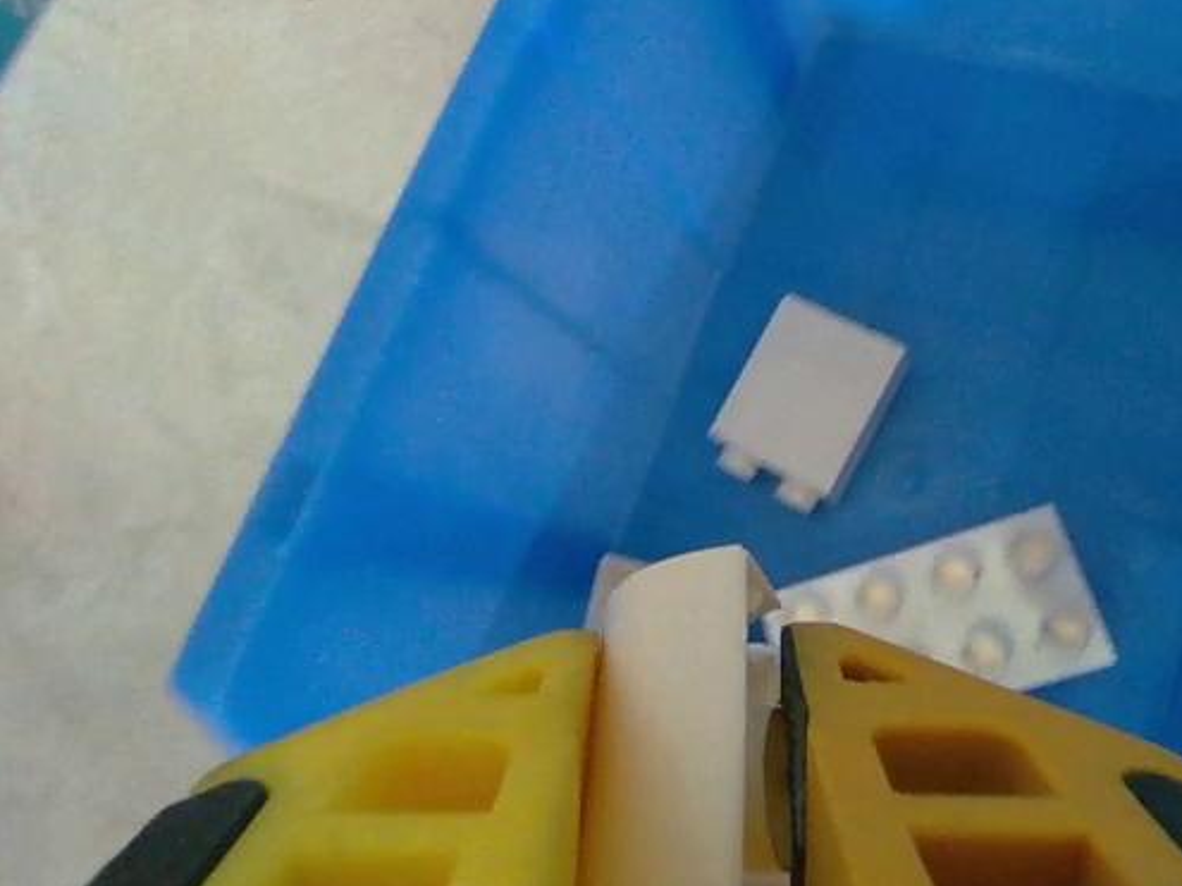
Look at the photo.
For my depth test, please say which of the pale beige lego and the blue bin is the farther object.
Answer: the blue bin
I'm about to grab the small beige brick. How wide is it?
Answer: 0.033 m
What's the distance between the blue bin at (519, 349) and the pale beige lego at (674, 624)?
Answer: 0.108 m
